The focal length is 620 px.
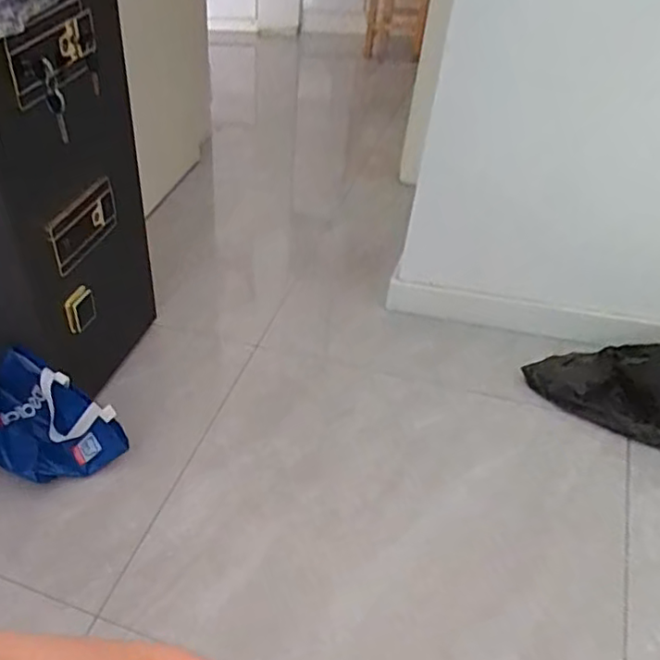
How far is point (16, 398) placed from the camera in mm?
1201

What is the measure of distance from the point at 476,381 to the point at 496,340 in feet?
0.497

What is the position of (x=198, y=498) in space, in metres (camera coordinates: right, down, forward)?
(-0.260, 0.338, 1.196)

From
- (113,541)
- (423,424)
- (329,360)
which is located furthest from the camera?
(329,360)

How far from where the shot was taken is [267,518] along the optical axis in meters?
1.176

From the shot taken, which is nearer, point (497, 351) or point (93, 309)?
point (93, 309)

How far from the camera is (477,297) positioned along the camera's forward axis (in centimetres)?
178.0

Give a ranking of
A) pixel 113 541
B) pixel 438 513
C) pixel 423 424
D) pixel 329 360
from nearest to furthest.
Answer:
pixel 113 541
pixel 438 513
pixel 423 424
pixel 329 360

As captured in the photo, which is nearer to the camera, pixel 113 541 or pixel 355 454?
pixel 113 541

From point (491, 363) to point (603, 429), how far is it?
0.276 m

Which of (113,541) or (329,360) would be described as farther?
(329,360)

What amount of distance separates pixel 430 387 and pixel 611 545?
0.508 m

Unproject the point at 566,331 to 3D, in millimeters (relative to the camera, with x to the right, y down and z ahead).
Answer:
(529, 35, 1701)

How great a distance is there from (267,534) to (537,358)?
0.820 m

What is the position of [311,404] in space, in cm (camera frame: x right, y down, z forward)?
(-5.0, 18.1, 148.2)

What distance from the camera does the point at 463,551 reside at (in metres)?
1.176

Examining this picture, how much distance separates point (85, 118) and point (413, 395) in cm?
92.8

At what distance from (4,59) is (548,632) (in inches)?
47.66

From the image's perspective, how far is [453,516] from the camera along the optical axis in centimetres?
123.9

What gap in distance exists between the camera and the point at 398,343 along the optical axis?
5.560 feet

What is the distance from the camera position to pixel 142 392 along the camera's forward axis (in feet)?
4.767

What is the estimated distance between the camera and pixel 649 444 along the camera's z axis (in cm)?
145.6

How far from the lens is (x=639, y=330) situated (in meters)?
1.674
